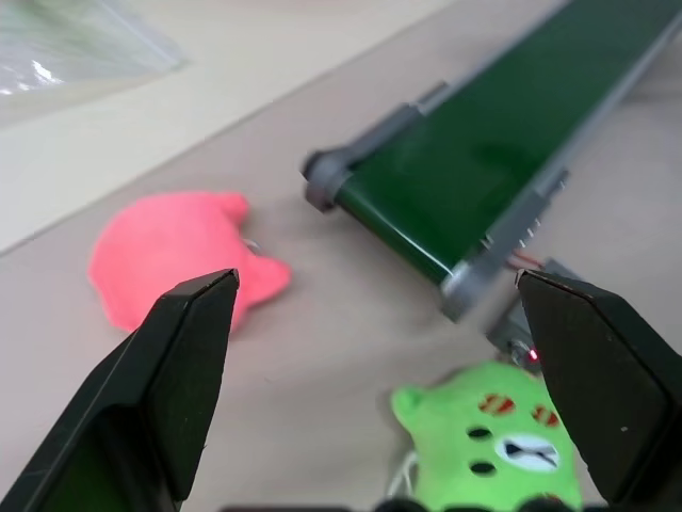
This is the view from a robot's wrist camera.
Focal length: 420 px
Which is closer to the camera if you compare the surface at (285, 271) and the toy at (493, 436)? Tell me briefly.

Going with the toy at (493, 436).

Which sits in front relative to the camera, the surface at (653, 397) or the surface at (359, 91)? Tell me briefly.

The surface at (653, 397).

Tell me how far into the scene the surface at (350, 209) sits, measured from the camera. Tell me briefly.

Somewhere near 23.0cm.

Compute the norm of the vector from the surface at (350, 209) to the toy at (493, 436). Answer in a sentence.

That's roughly 13.0cm.

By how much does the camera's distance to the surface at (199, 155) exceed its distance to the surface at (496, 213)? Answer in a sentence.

It's 7.6cm deeper.

